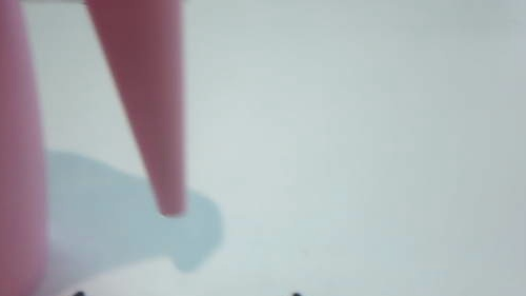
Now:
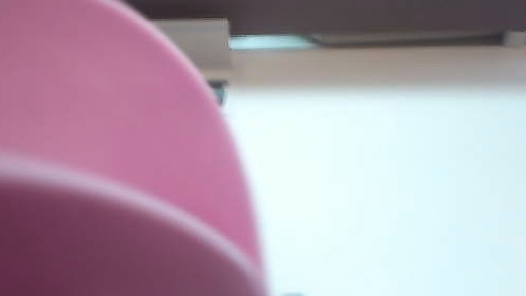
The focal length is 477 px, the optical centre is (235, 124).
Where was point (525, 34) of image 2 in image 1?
out of view
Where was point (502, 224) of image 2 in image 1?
[386, 69]
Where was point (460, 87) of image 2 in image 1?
out of view
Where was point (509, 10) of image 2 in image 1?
out of view
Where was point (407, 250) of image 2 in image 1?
[308, 85]
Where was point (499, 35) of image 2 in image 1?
out of view
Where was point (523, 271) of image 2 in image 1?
[392, 95]
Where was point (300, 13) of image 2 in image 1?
out of view
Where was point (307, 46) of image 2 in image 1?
out of view
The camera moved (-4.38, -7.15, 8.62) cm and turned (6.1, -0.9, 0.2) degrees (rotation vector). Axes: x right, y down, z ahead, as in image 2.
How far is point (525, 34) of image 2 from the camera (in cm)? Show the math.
Same point in image 1: out of view, so can't triangulate
Estimated depth ≈ 56.7 cm
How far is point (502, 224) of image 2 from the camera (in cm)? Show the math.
Same point in image 1: (386, 69)
Lens distortion: small
Corrected for the turn = (386, 69) rotated by (-6.1, 0.9, -0.2) degrees = (393, 119)
Shift in x = 393 - 502 = -109 px
Pixels from centre = 393 - 235 = 158 px
Depth = (focal length × move right - pixels from centre × move ahead) / shift = (477 × (-4.38) - 158 × 8.62) / (-109) = (-2089.26 - 1361.96) / (-109) = -3451.22 / (-109) = 31.7 cm
